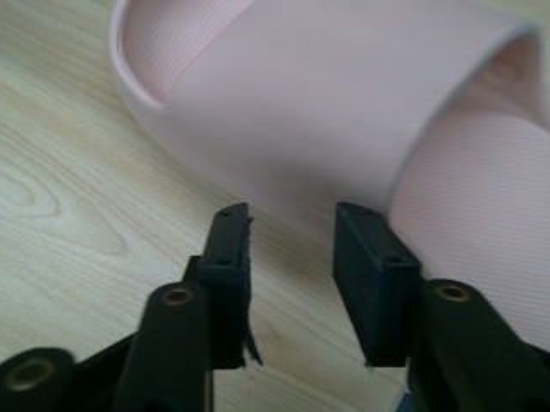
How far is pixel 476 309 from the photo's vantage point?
0.066 metres

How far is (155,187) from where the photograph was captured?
0.171 metres

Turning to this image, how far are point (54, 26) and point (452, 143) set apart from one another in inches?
7.64

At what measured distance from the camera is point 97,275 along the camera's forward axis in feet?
0.550

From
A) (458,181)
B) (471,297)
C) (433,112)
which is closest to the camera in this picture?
(471,297)

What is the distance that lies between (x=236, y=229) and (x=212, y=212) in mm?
84

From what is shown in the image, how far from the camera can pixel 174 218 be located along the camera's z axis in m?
0.170

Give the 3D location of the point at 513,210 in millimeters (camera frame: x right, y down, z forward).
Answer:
(100, 2, 161)

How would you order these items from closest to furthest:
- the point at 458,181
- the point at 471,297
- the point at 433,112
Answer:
the point at 471,297
the point at 433,112
the point at 458,181

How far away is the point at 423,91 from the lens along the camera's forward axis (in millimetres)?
108

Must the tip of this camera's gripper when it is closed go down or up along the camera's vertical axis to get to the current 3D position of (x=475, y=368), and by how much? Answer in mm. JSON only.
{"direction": "down", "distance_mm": 16}

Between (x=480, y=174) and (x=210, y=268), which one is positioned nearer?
(x=210, y=268)

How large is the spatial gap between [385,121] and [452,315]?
0.062m

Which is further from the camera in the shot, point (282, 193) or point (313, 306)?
point (313, 306)

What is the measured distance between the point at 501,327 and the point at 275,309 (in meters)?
0.115

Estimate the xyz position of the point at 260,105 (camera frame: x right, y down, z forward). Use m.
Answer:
(-0.005, -0.032, 0.119)

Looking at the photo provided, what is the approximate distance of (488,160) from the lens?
163 millimetres

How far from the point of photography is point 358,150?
0.318ft

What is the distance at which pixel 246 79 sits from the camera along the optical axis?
0.120 m

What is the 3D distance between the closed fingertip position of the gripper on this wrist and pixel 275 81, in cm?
4.6

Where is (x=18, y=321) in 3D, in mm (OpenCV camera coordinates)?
(-118, 53, 165)

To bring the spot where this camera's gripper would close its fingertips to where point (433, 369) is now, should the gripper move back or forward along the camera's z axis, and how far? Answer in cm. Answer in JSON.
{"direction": "back", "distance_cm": 4.7}

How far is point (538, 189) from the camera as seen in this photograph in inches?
6.35

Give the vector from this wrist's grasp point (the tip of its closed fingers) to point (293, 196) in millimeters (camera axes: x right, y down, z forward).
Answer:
(1, -10, 9)

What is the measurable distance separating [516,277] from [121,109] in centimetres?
18.6

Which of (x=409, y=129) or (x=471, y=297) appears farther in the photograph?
(x=409, y=129)

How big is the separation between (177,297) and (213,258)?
1.1cm
